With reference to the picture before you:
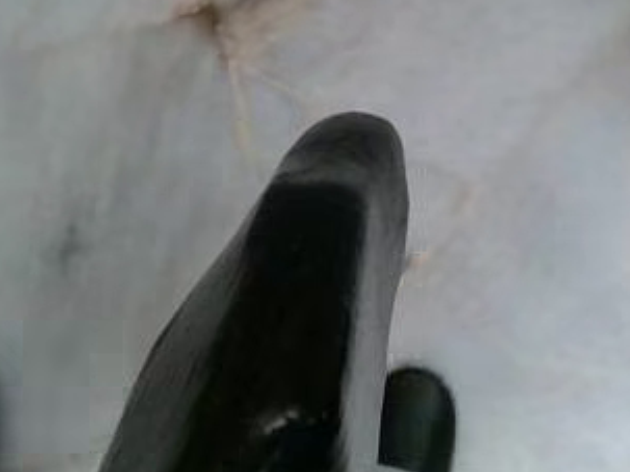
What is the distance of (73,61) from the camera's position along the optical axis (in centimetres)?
71.5

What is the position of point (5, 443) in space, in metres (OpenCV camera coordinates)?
(-0.233, 0.156, 0.694)

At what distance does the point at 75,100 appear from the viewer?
711 mm

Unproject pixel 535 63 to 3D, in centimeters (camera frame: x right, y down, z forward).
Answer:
(18.0, -14.1, 66.3)

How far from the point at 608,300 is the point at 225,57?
0.37 meters

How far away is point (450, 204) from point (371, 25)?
0.16 meters

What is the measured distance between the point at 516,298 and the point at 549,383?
6.9 cm

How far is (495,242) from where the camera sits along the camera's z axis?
65.5cm

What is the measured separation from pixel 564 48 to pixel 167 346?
25.59 inches

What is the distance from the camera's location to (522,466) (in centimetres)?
63.9

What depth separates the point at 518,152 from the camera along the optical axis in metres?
0.66

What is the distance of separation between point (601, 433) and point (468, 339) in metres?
0.12

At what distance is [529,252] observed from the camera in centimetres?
65.1

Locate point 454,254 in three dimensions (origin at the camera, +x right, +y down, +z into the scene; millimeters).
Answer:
(110, 15, 659)

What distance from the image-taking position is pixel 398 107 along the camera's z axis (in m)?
0.68

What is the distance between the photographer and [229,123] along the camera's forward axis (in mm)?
694

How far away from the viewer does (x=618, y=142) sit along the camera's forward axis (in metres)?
0.65

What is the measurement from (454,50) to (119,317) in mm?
342
